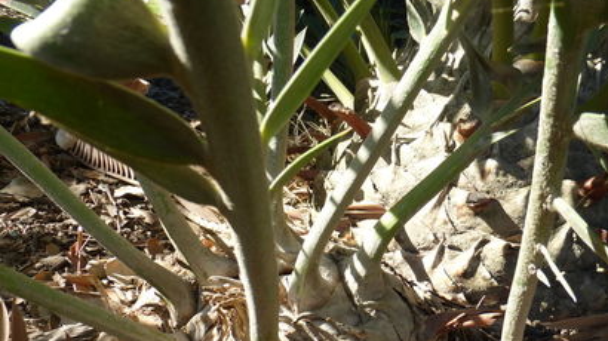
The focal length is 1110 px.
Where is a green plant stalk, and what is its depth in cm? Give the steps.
Pixel: (435, 184)
Endpoints: (355, 260), (519, 101)
Apparent span = sqrt((519 - 355)^2 + (260 - 101)^2) = 228 px
Actual span ≈ 16.3 cm
Depth = focal length * actual span / apparent span = 1110 * 16.3 / 228 = 79.4 cm
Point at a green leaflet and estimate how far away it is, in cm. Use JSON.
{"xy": [601, 246], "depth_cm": 65.4}
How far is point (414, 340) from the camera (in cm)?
84.7
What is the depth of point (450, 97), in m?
0.913
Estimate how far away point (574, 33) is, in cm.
59.0
